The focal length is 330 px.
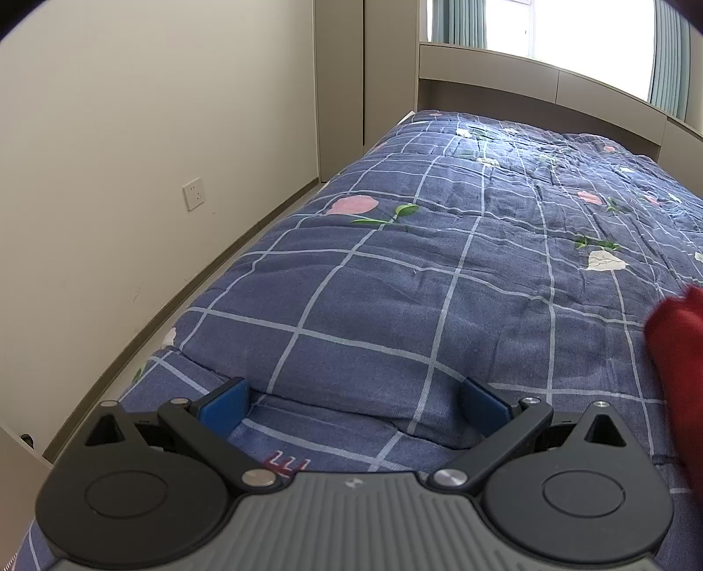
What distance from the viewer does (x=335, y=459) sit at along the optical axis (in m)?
0.11

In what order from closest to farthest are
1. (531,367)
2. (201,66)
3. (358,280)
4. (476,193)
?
(531,367)
(358,280)
(476,193)
(201,66)

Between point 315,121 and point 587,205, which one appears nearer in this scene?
point 587,205

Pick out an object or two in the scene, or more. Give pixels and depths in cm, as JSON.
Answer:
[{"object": "checked quilt", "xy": [395, 307], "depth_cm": 17.1}]

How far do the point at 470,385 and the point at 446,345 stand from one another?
2.9 centimetres

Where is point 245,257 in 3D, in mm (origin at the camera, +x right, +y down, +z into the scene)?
(-81, -34, 226)

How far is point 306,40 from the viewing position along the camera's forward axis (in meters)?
1.22

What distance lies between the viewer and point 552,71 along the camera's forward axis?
1032 mm

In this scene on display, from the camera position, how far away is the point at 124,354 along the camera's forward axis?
29.93 inches

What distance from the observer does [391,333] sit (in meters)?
0.16

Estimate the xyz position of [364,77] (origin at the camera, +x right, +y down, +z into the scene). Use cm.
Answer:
(3.2, -113.8, 135.2)

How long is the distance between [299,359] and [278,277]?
0.07 meters

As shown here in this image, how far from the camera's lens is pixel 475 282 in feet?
0.63

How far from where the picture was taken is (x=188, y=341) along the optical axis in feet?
0.54

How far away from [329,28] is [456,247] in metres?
1.69

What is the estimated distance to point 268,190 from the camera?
1.32m

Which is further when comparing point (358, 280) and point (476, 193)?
point (476, 193)

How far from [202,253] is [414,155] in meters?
0.87
